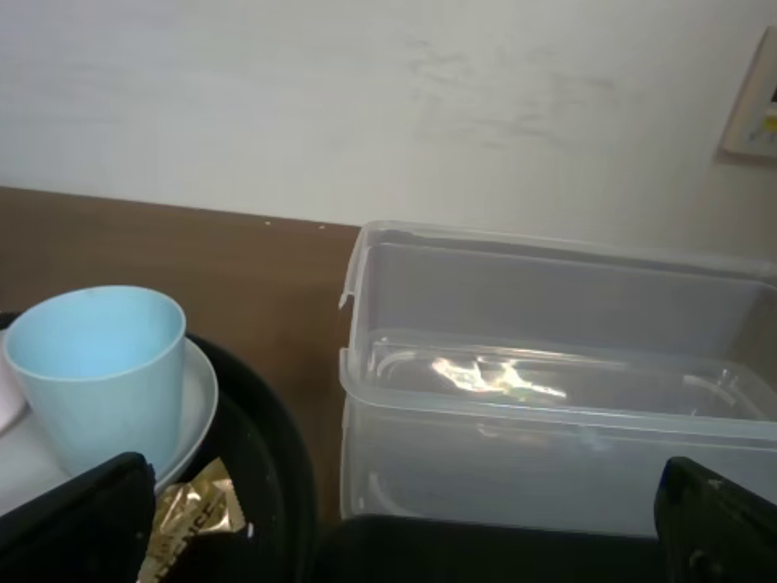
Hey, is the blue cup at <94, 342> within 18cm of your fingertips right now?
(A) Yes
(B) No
(B) No
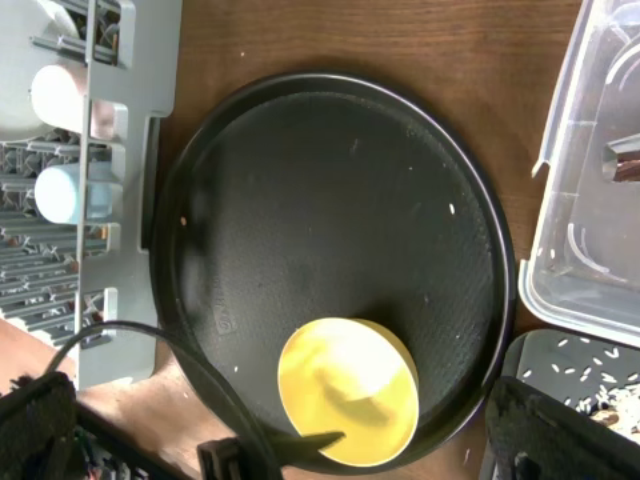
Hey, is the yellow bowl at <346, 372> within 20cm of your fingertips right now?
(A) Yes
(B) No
(B) No
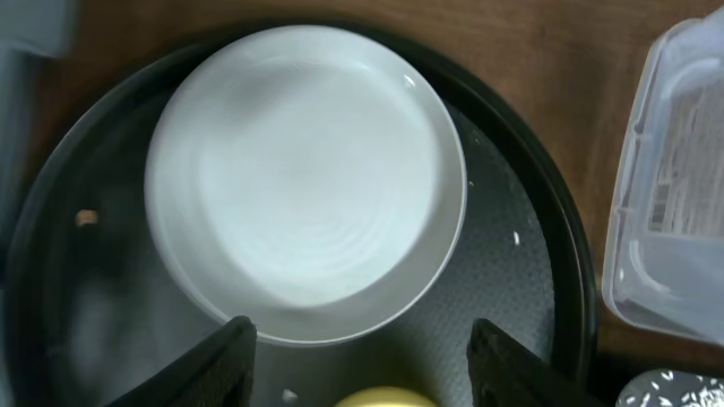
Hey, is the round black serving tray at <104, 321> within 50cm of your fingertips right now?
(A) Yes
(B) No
(A) Yes
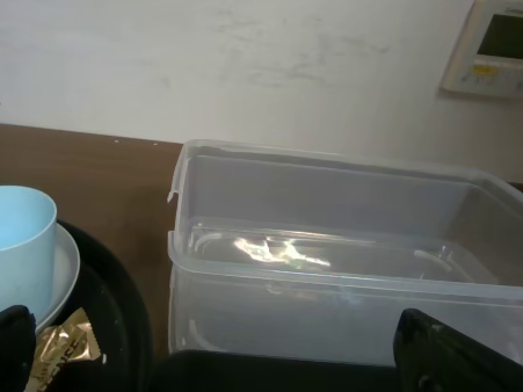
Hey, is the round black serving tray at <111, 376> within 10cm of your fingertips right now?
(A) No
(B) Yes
(A) No
